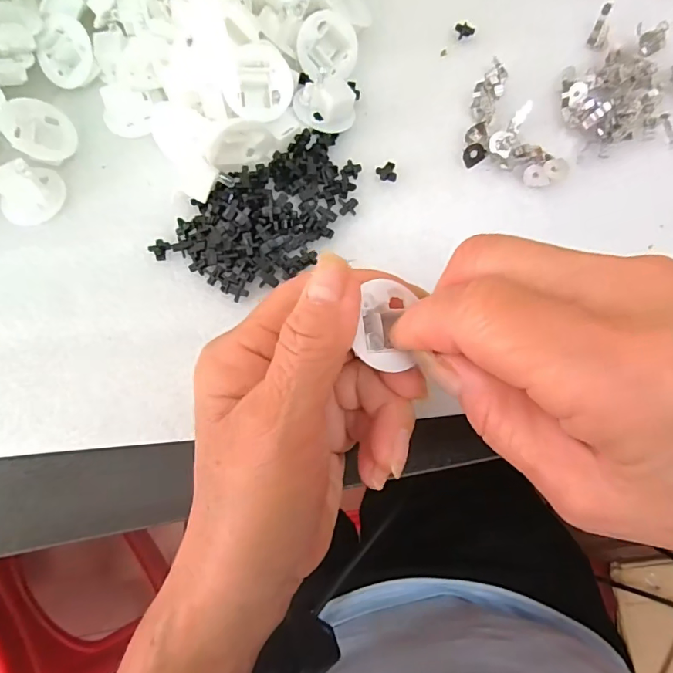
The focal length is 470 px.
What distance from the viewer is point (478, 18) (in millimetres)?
268

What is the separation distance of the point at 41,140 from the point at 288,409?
0.208 m

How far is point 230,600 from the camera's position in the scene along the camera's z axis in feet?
0.473

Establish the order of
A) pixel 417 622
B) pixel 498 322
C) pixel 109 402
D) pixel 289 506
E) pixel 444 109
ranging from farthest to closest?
pixel 417 622, pixel 444 109, pixel 109 402, pixel 289 506, pixel 498 322

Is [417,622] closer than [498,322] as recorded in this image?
No

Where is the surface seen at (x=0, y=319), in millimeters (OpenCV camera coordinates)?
(-161, -8, 228)

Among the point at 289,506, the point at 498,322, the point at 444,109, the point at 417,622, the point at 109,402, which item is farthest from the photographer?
the point at 417,622

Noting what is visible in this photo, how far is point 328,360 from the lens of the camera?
5.73 inches

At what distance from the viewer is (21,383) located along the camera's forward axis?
22.1 centimetres

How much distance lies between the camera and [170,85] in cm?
23.7

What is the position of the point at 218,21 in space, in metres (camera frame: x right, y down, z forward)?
(-0.055, -0.147, 0.226)

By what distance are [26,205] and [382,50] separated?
207mm

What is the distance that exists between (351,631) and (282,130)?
299mm

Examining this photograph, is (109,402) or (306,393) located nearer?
(306,393)

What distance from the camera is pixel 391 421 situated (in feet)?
0.554

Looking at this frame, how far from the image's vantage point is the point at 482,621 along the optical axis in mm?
282

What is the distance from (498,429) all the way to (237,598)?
3.82 inches

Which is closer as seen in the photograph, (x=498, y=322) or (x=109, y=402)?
(x=498, y=322)

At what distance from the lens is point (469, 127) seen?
24.8cm

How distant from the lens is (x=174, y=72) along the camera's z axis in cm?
23.4

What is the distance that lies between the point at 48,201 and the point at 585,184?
0.273 m

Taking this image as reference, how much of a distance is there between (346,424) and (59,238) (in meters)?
0.177

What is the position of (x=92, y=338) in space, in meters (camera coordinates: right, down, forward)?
(-0.116, 0.001, 0.224)
